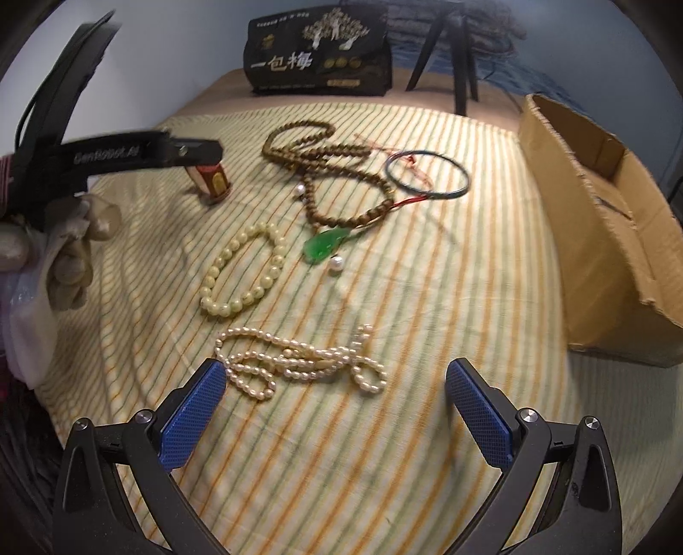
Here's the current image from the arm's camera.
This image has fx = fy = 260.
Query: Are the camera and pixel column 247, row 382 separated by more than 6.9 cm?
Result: Yes
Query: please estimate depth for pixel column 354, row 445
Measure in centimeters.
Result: 10.1 cm
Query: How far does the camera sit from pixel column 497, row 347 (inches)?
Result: 4.5 in
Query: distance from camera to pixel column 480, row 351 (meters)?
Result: 0.114 m
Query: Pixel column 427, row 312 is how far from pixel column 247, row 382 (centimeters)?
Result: 9.8 cm
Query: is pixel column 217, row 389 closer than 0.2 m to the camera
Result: Yes
